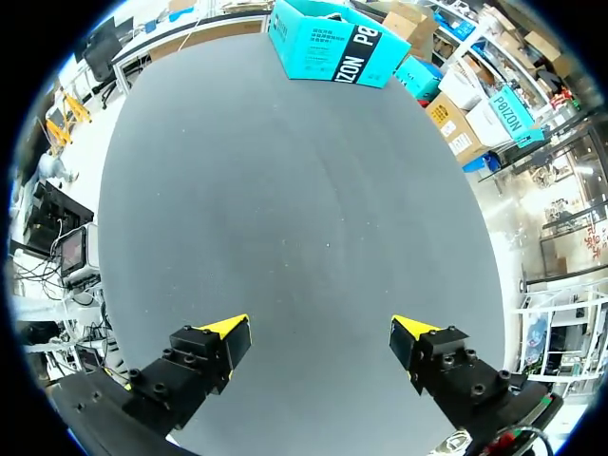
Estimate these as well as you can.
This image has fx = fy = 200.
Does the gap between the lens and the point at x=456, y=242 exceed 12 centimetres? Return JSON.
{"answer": true}

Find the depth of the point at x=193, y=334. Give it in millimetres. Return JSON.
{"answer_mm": 63}

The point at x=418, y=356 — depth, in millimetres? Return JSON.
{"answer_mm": 66}

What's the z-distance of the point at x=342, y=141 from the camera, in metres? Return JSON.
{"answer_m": 0.272}

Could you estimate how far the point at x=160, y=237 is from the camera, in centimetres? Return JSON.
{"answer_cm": 18.2}

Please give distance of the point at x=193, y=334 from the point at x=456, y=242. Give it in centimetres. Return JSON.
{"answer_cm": 37.5}

